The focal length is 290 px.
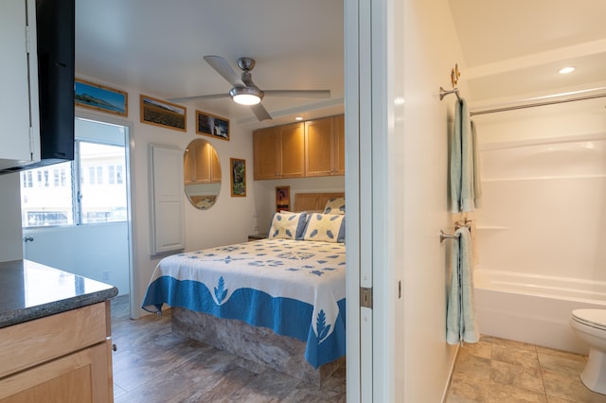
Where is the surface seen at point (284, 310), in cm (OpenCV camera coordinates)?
(-12, 73, 195)

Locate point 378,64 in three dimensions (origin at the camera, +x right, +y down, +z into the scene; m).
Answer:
(0.21, -0.39, 0.83)

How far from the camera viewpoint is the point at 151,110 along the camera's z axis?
10.8 ft

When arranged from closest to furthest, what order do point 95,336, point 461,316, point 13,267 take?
point 95,336 → point 13,267 → point 461,316

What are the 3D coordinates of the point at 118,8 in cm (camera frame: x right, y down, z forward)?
(-114, -119, 181)

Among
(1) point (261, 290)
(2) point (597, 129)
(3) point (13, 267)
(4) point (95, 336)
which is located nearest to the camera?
(4) point (95, 336)

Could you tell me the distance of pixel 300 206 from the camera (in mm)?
4500

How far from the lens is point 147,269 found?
323 cm

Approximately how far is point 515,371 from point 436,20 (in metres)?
2.36

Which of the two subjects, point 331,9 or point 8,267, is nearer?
point 8,267

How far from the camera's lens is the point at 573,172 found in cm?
278

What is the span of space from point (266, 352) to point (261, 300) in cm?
44

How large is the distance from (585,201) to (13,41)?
13.3 feet

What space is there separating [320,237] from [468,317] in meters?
2.00

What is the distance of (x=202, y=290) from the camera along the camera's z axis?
237 cm

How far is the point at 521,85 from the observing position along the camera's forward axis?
280cm

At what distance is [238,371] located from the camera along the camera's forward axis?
2150 mm

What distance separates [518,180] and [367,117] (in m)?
2.99

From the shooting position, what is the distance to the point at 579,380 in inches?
76.1

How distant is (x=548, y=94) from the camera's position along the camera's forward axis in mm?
2896

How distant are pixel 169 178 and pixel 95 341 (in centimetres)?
272

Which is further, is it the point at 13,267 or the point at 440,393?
the point at 440,393

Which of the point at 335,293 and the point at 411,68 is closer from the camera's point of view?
the point at 411,68
